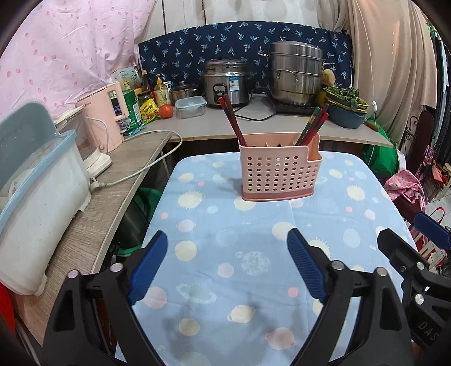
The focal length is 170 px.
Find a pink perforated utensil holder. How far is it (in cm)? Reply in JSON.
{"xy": [277, 171], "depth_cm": 35.1}
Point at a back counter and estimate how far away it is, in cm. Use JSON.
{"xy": [253, 124], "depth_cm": 67.6}
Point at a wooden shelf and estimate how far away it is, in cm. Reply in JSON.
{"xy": [113, 191], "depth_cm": 37.1}
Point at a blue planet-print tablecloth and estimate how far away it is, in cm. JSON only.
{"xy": [253, 253], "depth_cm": 30.6}
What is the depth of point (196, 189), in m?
0.457
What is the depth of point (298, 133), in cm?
35.7
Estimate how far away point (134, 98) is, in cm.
63.0
